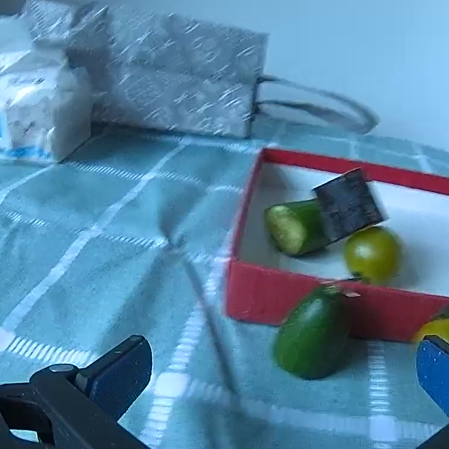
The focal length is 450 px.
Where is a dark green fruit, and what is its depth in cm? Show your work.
Position in the image: (311, 332)
Endpoints: (299, 378), (337, 283)
Span in pixels = √((337 − 299)² + (378 − 283)²) = 102 px
Real span ≈ 4.6 cm
Distance = focal length × real span ÷ span in pixels = 450 × 4.6 ÷ 102 = 20.3 cm
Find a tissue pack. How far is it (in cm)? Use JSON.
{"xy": [9, 117], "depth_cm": 32.1}
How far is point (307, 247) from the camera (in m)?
0.276
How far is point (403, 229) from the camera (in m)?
0.342
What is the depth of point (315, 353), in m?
0.187
